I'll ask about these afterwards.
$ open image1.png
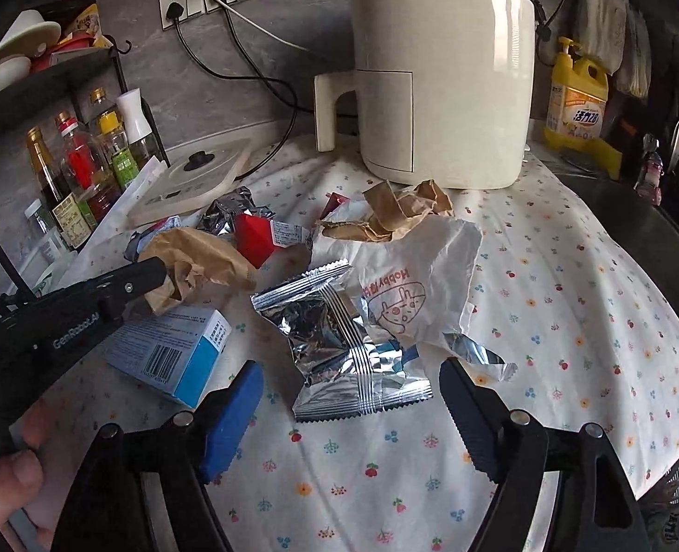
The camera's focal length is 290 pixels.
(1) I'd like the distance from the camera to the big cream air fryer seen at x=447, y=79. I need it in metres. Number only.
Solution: 0.203
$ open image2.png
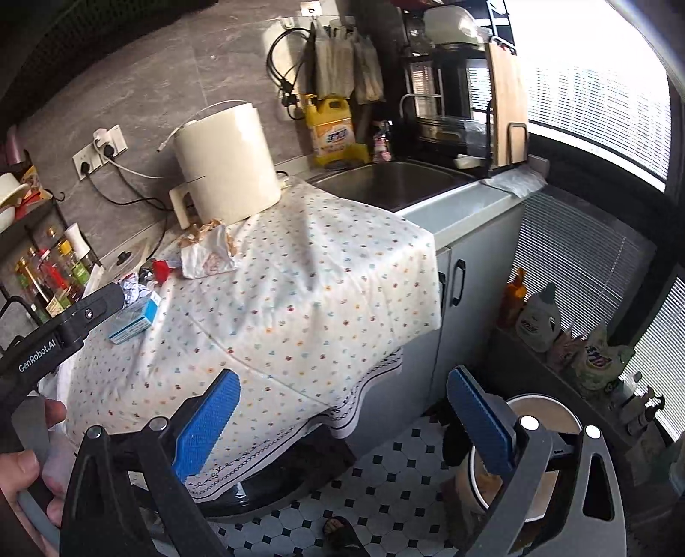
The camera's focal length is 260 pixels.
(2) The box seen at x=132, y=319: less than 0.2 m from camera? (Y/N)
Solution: N
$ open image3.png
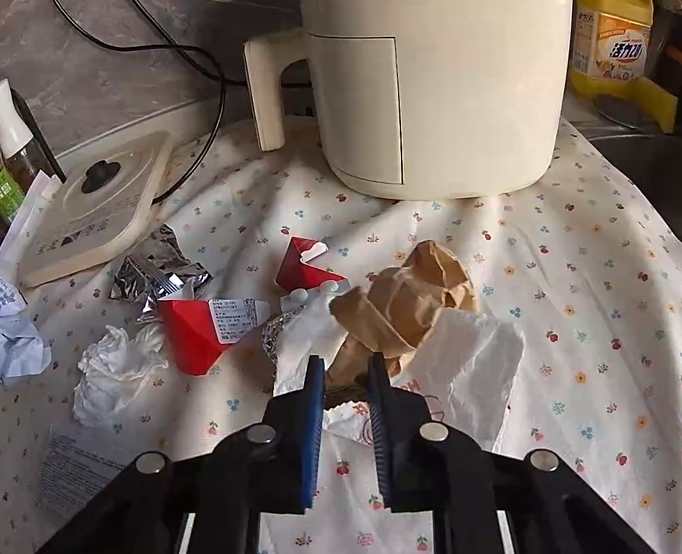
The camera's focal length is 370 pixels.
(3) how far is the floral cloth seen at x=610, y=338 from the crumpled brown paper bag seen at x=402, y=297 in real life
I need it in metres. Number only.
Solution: 0.153
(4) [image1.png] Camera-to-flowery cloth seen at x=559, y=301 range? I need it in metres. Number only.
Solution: 0.174
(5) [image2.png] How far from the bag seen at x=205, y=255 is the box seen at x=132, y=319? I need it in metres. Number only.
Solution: 0.168
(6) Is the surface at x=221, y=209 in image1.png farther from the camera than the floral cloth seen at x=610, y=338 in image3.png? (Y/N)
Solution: Y
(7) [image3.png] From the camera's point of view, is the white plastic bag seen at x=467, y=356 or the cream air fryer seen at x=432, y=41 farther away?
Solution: cream air fryer
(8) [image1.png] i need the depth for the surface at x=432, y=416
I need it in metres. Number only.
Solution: 0.137
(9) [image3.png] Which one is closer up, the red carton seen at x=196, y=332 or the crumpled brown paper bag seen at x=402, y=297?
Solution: crumpled brown paper bag
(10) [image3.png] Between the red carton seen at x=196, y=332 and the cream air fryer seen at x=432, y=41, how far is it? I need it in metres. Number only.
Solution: 0.214
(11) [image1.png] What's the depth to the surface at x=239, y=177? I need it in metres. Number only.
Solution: 0.371
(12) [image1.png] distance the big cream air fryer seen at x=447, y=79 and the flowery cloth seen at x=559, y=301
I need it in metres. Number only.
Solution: 0.216
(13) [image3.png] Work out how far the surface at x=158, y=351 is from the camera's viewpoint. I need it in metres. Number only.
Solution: 0.213
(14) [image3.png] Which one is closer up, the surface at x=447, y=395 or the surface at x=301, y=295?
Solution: surface at x=447, y=395
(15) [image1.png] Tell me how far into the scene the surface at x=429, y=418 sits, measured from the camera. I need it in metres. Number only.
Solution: 0.136
